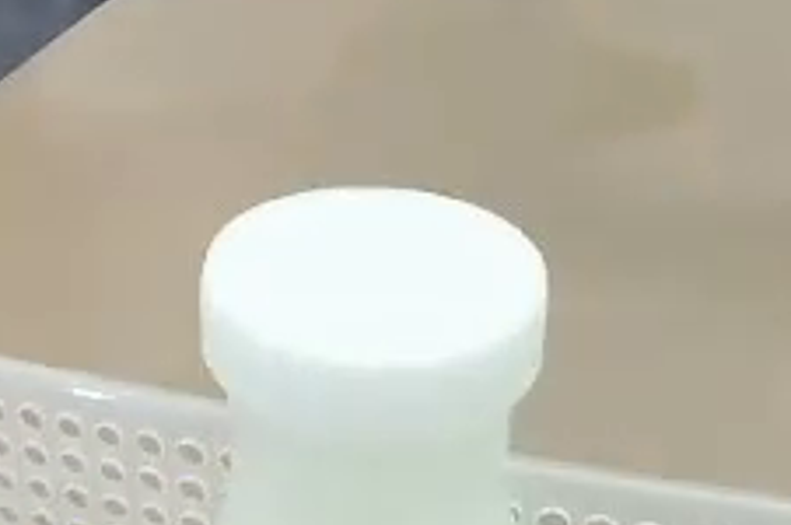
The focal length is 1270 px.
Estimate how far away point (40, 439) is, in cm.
32.8
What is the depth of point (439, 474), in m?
0.175
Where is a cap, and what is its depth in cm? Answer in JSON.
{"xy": [362, 309], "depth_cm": 17.1}
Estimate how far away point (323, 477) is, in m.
0.172
